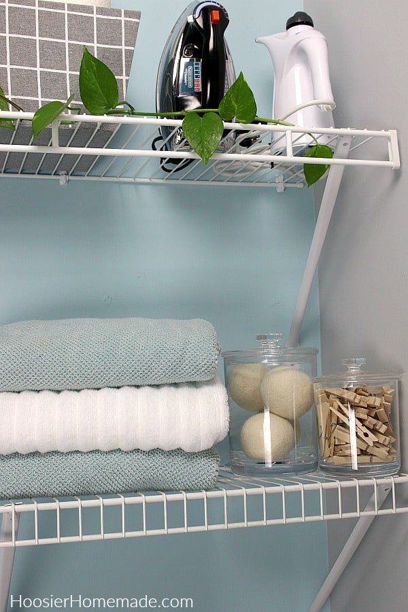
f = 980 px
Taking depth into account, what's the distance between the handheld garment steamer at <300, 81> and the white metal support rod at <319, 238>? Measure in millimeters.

roughly 234 mm

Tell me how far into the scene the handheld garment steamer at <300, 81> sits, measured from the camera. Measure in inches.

Around 57.1 in.

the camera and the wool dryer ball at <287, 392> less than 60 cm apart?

No.

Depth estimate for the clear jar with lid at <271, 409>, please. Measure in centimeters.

Approximately 131.4 cm.

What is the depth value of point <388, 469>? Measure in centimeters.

About 128.6 cm from the camera.

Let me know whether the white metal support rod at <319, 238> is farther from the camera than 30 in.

Yes.

